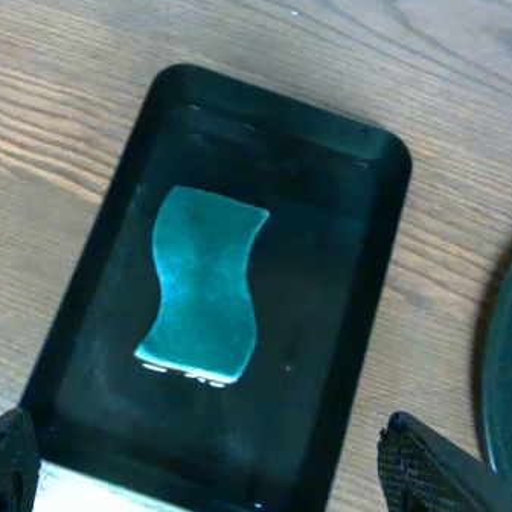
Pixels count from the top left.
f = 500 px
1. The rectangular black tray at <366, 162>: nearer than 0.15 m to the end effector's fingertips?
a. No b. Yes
a
